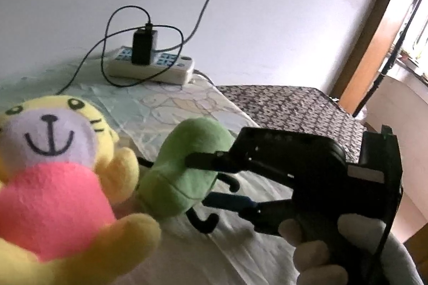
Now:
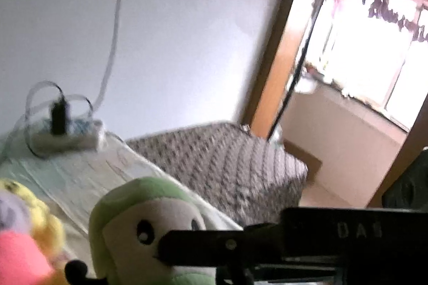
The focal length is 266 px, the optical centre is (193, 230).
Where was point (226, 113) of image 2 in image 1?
[316, 82]
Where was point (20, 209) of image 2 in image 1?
[83, 133]
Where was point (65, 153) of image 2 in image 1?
[145, 85]
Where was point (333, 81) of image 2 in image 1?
[424, 75]
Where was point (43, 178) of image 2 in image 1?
[116, 107]
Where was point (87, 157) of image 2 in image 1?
[171, 93]
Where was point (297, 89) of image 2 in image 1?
[389, 74]
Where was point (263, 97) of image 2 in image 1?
[356, 73]
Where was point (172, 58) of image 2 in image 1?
[271, 10]
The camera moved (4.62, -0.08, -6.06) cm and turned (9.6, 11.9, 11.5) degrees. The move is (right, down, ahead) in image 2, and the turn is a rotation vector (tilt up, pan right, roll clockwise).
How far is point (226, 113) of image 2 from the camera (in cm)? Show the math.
In image 1: (316, 82)
Lens distortion: too large to triangulate
Depth by eye ≈ 117.7 cm
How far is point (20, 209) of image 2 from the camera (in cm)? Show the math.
In image 1: (83, 133)
Lens distortion: too large to triangulate
Depth by eye ≈ 22.5 cm
